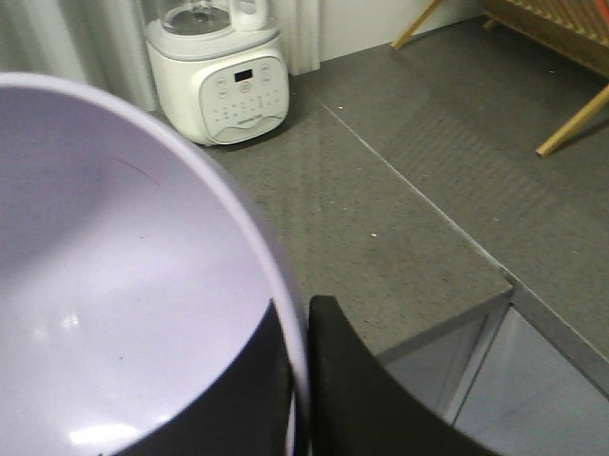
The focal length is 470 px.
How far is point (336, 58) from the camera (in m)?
1.048
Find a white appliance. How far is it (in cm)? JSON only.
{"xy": [219, 66], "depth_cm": 69.8}
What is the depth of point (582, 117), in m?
0.721
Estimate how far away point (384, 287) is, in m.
0.579
